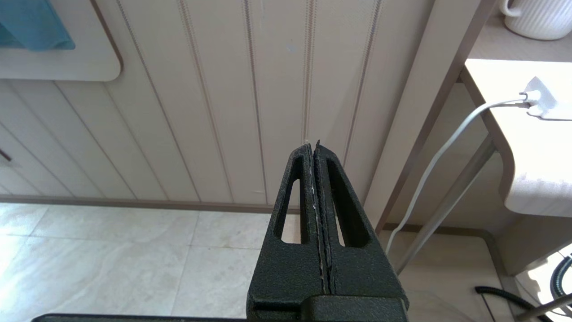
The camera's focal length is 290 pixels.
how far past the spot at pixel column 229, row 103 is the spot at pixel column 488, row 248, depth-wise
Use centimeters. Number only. 29.6
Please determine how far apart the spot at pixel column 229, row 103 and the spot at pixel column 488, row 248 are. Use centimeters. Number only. 97.0
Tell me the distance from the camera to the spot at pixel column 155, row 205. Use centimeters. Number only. 96.4
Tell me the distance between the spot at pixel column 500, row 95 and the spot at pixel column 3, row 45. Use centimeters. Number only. 85.2
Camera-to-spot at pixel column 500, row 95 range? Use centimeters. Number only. 34.4
